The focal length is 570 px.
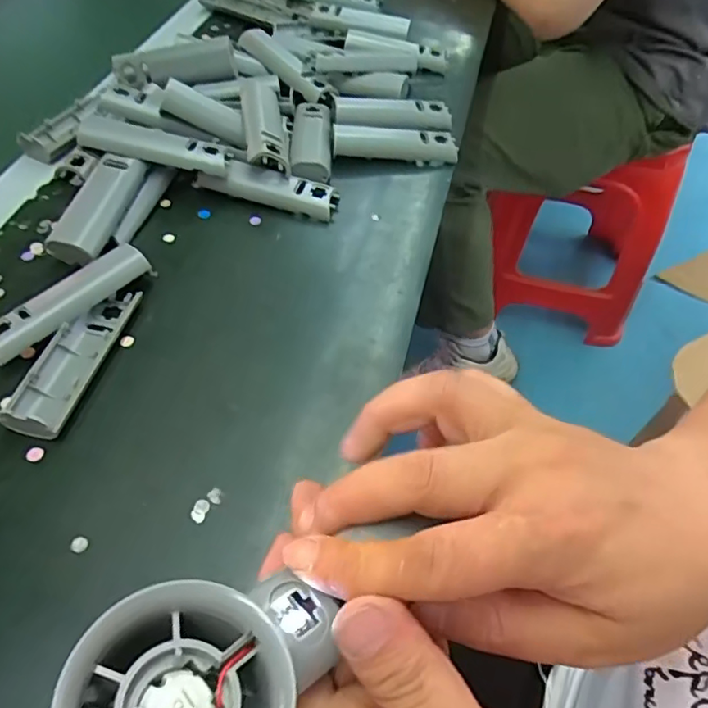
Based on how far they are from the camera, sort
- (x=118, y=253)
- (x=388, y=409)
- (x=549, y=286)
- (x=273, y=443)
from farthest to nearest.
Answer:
(x=549, y=286)
(x=118, y=253)
(x=273, y=443)
(x=388, y=409)

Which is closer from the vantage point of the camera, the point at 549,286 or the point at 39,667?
the point at 39,667

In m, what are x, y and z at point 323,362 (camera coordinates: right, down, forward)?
(-0.019, 0.005, 0.344)

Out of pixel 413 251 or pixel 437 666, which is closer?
pixel 437 666

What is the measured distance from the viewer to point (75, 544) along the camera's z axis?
27.1cm

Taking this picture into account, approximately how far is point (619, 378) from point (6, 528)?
4.728 feet

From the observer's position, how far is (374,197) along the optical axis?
444 millimetres

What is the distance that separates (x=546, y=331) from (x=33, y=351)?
130.5 centimetres

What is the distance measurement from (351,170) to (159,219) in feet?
0.524

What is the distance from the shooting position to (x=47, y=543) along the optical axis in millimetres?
270

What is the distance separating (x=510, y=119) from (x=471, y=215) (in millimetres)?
162

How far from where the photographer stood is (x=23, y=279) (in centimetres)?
37.7

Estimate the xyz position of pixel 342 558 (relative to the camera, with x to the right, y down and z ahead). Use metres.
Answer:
(-0.004, 0.062, 0.171)

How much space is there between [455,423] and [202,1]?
65.5 centimetres

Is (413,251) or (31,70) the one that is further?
(31,70)

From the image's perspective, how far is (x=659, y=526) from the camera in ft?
0.593

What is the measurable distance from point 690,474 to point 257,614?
0.541 feet

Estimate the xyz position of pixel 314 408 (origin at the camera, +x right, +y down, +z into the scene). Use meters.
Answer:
(-0.023, 0.031, 0.322)

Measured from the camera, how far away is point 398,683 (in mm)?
158

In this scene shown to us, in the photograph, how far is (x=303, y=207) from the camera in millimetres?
425

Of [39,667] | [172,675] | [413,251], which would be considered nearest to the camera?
[172,675]

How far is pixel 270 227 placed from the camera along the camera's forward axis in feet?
1.382

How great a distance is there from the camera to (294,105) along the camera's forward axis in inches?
19.95
